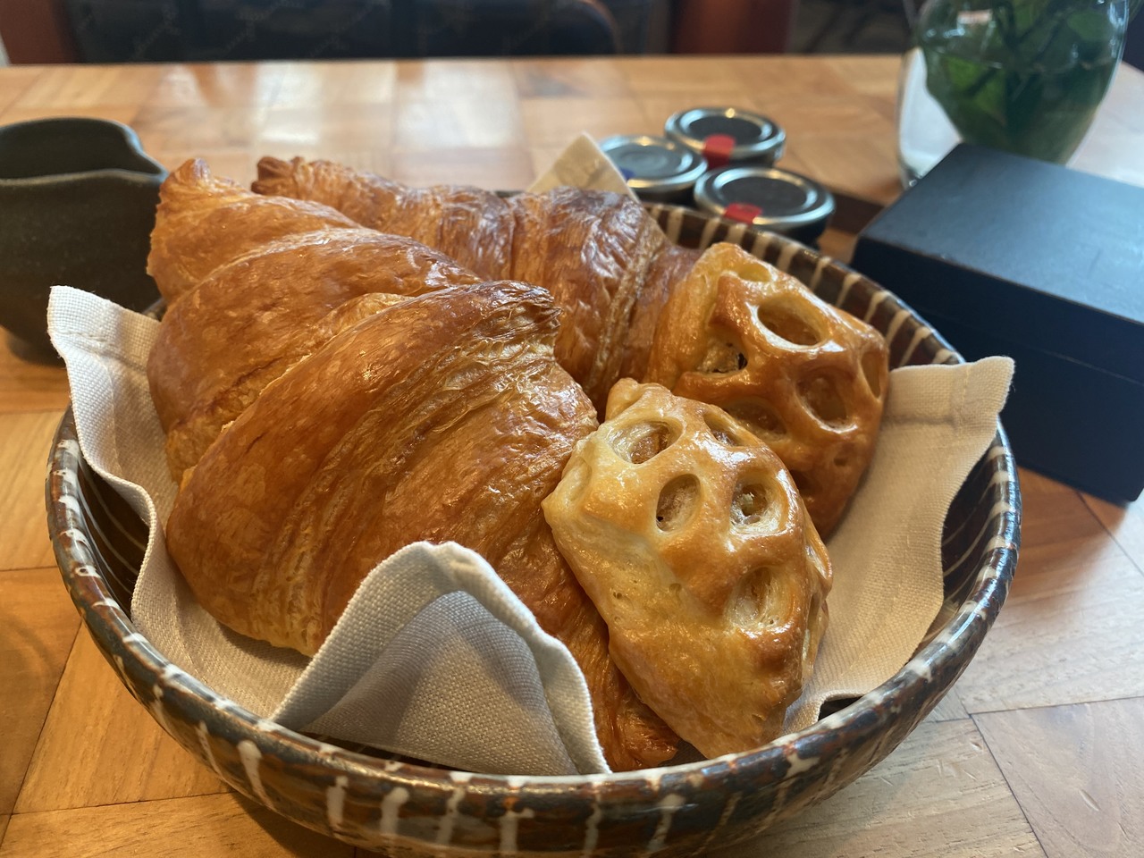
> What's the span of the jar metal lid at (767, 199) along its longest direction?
~0.050 m
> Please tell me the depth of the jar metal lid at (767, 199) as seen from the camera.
~0.420 m
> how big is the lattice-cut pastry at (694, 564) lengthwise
~0.080 m
